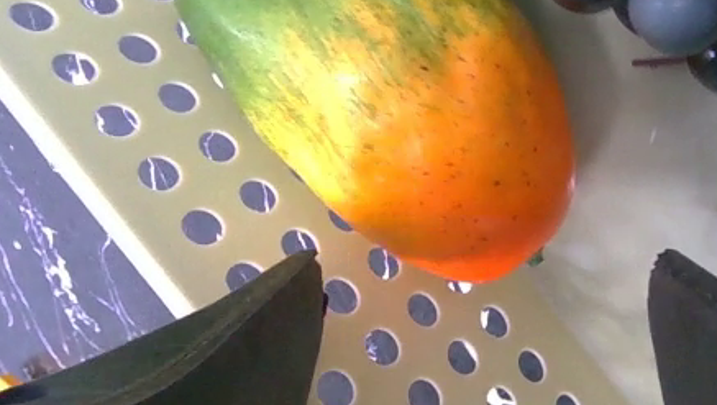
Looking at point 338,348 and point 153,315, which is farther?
point 153,315

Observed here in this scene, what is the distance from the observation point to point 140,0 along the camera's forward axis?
0.586 feet

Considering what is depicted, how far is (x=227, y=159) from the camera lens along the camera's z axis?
17.1 centimetres

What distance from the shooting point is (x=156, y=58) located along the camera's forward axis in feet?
0.571

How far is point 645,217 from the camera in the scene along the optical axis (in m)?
0.168

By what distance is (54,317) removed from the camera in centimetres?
40.8

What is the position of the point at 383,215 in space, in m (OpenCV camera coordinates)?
(0.006, 0.003, 0.149)

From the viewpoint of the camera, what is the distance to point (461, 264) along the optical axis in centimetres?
15.7

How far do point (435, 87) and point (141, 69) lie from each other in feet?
0.238

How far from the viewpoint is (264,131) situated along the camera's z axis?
16.0cm

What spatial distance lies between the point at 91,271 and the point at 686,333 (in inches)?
11.97

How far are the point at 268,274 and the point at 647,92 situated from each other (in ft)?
0.305

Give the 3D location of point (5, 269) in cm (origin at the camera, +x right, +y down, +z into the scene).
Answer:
(-18.4, 3.5, 42.1)

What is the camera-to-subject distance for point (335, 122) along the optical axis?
0.144 metres

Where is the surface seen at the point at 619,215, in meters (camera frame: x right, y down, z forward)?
(0.066, 0.004, 0.173)

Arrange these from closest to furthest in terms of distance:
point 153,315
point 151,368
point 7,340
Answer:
point 151,368
point 153,315
point 7,340

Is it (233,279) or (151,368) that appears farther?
(233,279)

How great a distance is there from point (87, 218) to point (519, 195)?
0.815 feet

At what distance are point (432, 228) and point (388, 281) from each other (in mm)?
32

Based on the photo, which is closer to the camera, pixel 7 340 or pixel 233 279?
pixel 233 279

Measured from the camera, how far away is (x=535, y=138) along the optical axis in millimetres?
141

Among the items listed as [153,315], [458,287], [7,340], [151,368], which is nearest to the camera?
[151,368]
